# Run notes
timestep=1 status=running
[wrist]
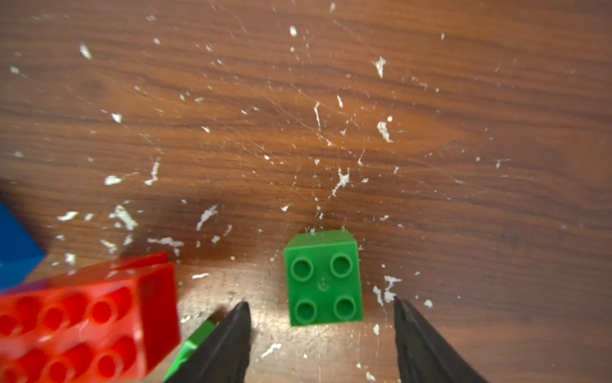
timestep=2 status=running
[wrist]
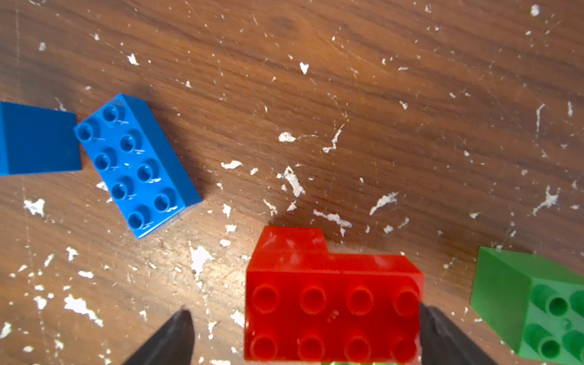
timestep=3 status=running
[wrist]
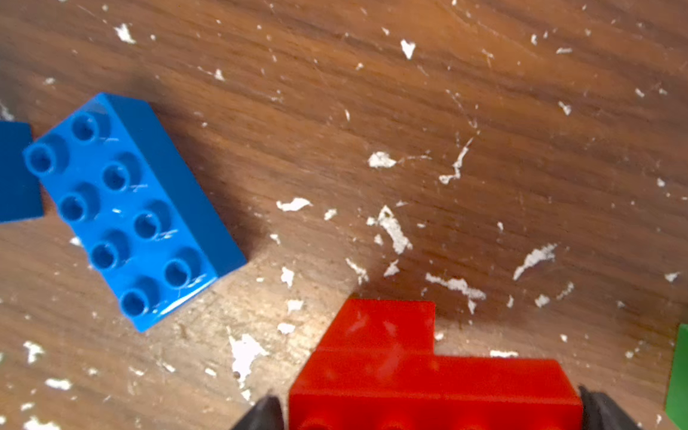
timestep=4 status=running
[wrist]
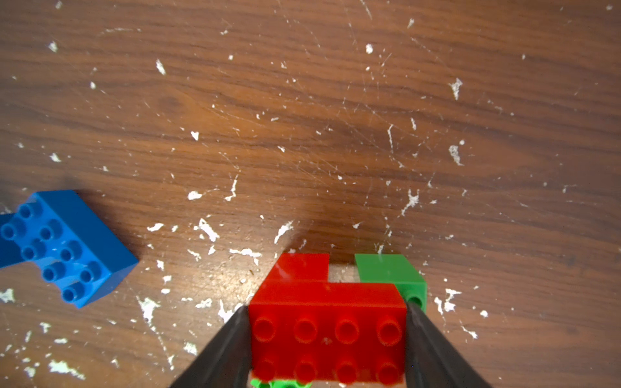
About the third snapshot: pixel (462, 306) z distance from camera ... 13.9 centimetres
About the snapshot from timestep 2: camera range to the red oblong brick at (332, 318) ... 9.6 centimetres
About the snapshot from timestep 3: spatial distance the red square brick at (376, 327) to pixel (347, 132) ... 6.2 centimetres
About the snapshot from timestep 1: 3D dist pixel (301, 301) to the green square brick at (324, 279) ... 1.2 centimetres
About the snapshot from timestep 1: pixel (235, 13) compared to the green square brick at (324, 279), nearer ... the green square brick at (324, 279)
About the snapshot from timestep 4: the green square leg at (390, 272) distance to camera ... 11.7 centimetres
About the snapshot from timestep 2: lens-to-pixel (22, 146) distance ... 13.7 centimetres
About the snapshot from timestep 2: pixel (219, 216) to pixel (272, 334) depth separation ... 6.4 centimetres
